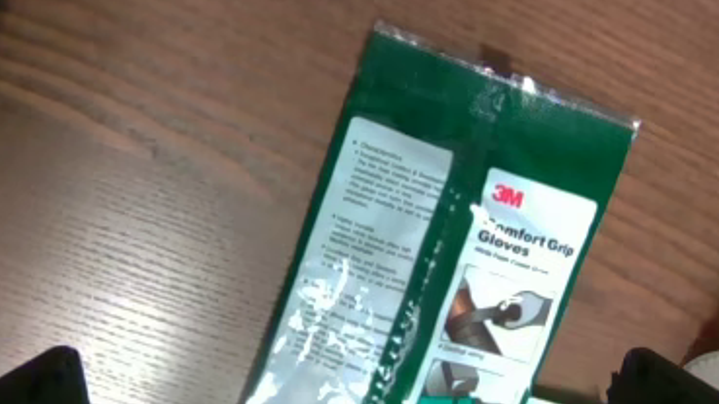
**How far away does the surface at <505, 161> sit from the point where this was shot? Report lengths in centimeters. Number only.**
30.2

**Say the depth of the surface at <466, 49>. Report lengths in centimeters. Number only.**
29.9

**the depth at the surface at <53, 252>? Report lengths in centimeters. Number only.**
29.1

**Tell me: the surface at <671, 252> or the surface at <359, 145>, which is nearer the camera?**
surface at <359, 145>

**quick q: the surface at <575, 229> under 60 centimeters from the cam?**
Yes.

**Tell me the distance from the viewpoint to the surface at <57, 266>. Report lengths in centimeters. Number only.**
29.2

